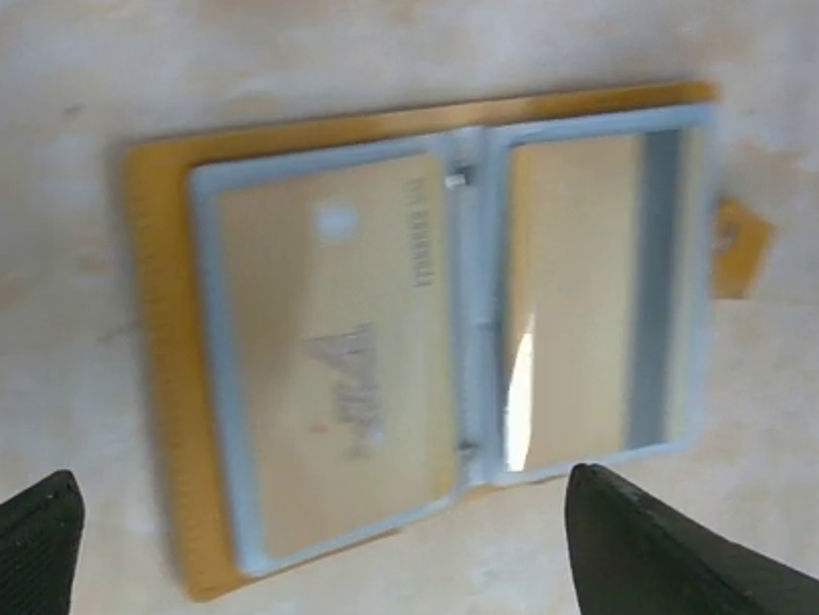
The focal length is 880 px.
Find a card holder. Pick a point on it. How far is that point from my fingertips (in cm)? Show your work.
Where the fingertips would meet: at (329, 488), depth ≈ 14.9 cm
Card holder: at (456, 274), depth ≈ 20.8 cm
Ahead = object depth - fingertip depth = 20.8 - 14.9 = 5.9 cm
Right of the fingertips ≈ 3.0 cm
Down from the fingertips ≈ -4.3 cm
Distance = √(ahead² + right² + down²) = √(5.9² + 3.0² + (-4.3)²) = 7.9 cm
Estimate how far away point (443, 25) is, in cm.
19.7
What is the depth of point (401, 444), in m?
0.211
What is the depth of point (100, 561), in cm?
19.6
